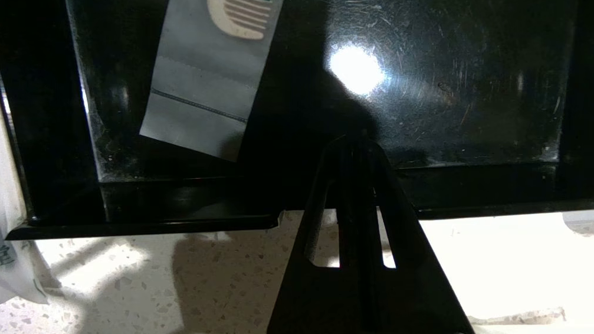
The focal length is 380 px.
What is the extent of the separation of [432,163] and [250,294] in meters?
0.108

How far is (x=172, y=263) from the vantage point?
186mm

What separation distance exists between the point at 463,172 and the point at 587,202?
0.047m

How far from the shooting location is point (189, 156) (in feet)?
0.556

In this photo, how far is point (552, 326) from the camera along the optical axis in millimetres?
186

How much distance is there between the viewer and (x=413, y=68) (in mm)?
160

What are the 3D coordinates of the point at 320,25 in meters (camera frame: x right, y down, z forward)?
(0.010, -0.058, 0.155)

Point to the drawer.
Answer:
(473, 98)

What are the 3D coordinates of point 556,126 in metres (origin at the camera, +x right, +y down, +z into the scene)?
(0.117, -0.018, 0.164)

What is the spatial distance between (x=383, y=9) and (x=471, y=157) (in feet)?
0.250

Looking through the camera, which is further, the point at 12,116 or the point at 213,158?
the point at 213,158

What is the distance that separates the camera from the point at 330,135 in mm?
168

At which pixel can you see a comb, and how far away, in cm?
[216, 51], 15.8 cm

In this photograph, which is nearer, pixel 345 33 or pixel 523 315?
pixel 345 33

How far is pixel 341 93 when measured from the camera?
16.3cm

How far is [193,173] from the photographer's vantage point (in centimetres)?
17.2

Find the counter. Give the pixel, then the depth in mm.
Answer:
[120,293], 190 mm

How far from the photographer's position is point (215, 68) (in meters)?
0.160

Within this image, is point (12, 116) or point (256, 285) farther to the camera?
point (256, 285)

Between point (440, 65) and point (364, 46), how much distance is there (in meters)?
0.034
